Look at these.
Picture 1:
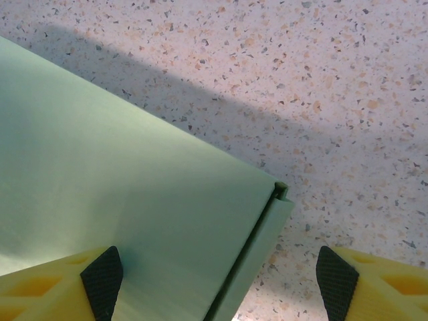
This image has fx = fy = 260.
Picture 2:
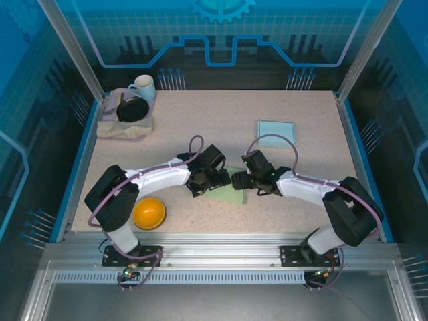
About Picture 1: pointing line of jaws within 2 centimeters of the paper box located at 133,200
No
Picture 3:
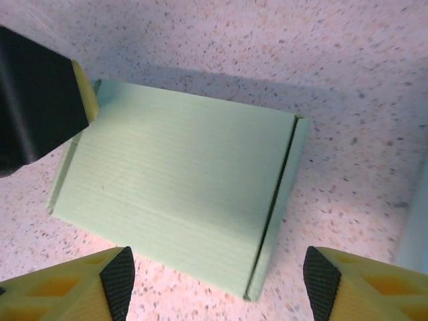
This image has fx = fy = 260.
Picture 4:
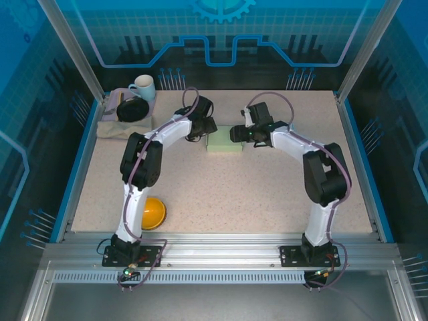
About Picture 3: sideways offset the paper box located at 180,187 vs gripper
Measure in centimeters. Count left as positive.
2.2
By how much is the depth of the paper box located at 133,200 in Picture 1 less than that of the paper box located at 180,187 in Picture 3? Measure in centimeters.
5.9
